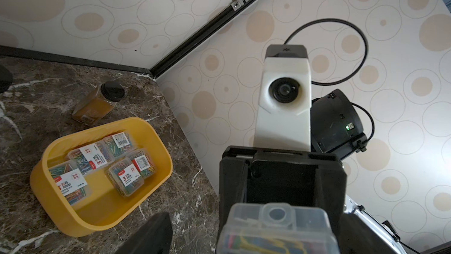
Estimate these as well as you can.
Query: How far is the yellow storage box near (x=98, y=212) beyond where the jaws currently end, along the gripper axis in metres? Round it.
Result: ~0.19m.
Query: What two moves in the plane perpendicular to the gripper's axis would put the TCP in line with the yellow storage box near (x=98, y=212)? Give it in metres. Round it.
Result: Left by 0.29m / down by 0.25m.
